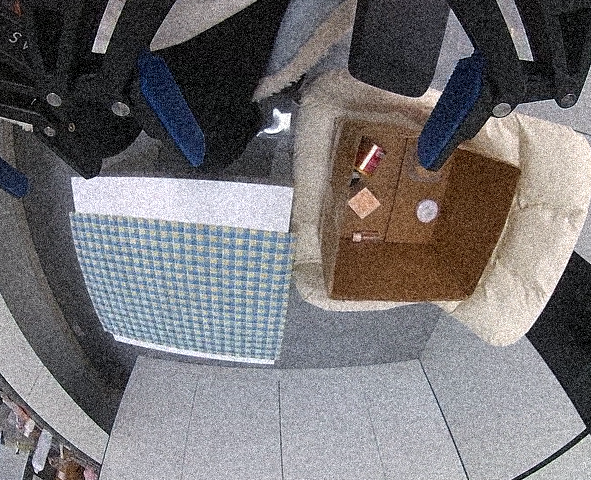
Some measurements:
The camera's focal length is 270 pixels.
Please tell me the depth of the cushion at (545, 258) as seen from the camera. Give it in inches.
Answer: 15.0
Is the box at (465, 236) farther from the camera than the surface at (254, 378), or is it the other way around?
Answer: surface at (254, 378)
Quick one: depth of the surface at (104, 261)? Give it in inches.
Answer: 23.3
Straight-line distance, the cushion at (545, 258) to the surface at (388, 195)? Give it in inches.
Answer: 15.0
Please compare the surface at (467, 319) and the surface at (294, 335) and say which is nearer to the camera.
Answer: surface at (467, 319)
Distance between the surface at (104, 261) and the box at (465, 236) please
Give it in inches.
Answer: 34.1
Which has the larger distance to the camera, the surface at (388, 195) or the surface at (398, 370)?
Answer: surface at (398, 370)
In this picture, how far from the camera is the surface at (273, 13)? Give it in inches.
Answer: 12.1
